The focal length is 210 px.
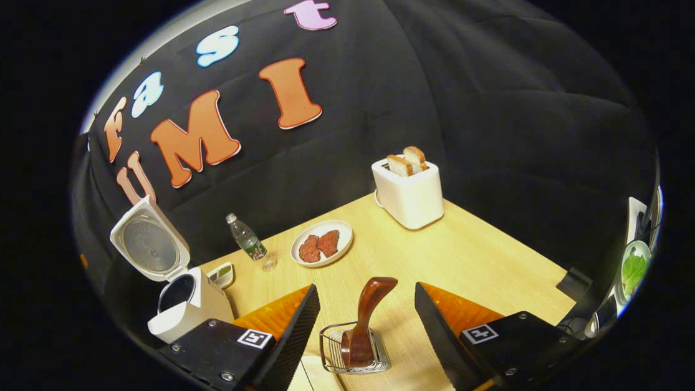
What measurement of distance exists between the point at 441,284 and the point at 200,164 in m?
0.842

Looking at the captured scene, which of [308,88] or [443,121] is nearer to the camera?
[308,88]

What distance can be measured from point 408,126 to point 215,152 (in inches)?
29.80

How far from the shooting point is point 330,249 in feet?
1.729

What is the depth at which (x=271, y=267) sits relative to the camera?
0.550 meters

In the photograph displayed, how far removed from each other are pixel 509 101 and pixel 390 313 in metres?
0.735

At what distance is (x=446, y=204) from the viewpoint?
53.2 centimetres

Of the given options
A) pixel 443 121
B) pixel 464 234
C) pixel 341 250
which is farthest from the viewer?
pixel 443 121

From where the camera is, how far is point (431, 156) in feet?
2.676

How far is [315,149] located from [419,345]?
71.4cm

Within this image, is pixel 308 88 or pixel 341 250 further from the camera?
pixel 308 88

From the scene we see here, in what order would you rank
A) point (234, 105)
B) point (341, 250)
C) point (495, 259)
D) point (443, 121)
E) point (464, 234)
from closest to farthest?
point (495, 259)
point (464, 234)
point (341, 250)
point (234, 105)
point (443, 121)

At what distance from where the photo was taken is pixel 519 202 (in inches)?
20.79

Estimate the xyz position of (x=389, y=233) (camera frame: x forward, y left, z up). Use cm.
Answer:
(52.0, -11.4, -11.7)

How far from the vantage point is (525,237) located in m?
0.538

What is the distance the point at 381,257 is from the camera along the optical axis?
44.8 centimetres

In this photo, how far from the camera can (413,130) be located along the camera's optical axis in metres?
0.753

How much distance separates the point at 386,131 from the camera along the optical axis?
734 millimetres

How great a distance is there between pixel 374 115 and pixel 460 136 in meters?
0.352

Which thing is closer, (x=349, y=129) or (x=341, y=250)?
(x=341, y=250)

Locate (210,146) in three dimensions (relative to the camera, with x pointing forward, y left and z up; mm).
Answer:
(575, 500, 202)

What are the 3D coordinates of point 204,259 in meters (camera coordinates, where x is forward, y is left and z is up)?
(0.743, 0.716, -0.349)

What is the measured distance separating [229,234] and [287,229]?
0.265 metres
